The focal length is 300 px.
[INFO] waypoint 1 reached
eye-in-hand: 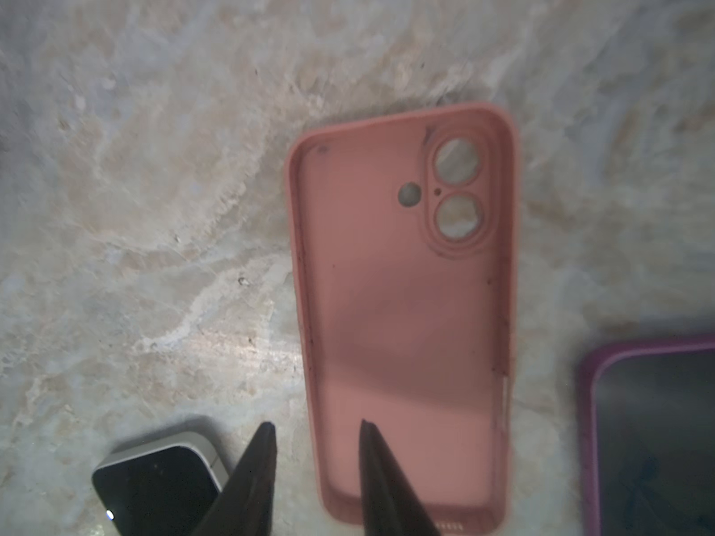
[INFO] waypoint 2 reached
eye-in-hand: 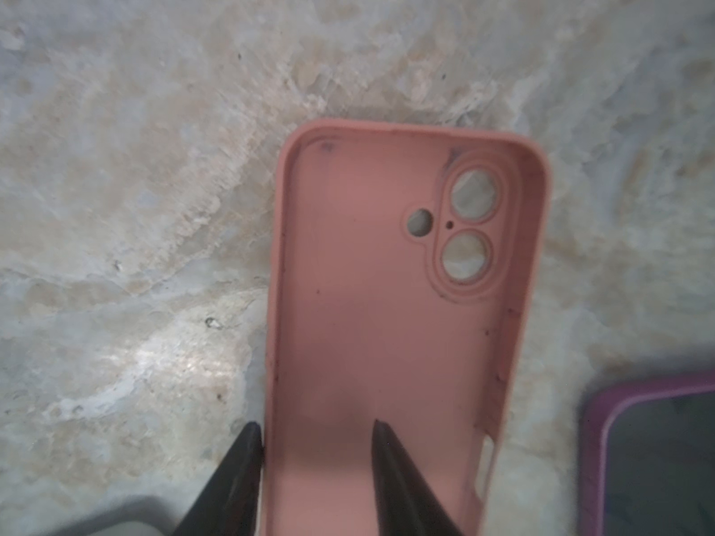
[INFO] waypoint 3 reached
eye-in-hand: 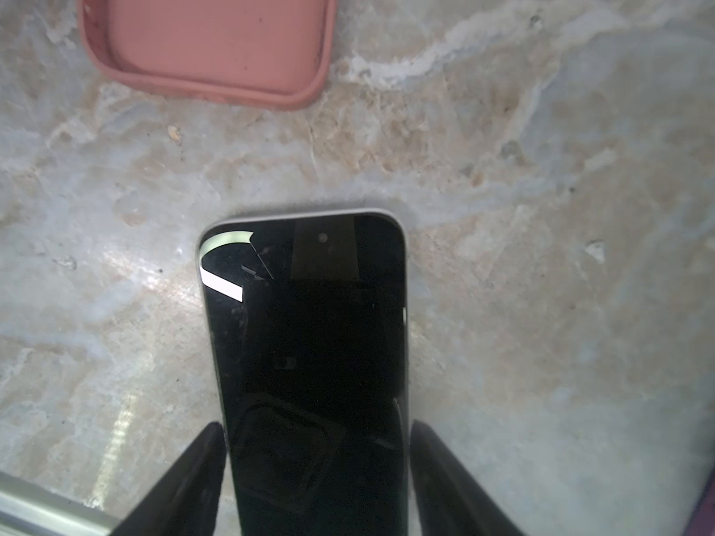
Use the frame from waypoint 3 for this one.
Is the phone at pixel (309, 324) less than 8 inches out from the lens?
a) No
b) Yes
b)
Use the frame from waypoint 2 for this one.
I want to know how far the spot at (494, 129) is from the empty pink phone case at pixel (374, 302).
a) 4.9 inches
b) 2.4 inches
b)
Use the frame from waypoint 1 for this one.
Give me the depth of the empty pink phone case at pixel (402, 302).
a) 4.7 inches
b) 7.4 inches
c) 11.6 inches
a)
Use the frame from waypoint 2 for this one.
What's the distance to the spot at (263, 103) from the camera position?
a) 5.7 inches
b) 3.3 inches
b)
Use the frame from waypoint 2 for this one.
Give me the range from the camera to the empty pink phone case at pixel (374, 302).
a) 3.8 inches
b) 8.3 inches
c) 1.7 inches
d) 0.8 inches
a)
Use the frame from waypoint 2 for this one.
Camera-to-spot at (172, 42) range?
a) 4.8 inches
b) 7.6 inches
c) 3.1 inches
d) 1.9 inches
c)
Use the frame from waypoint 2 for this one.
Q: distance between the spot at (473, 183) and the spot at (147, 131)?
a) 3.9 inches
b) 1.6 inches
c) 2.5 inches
a)
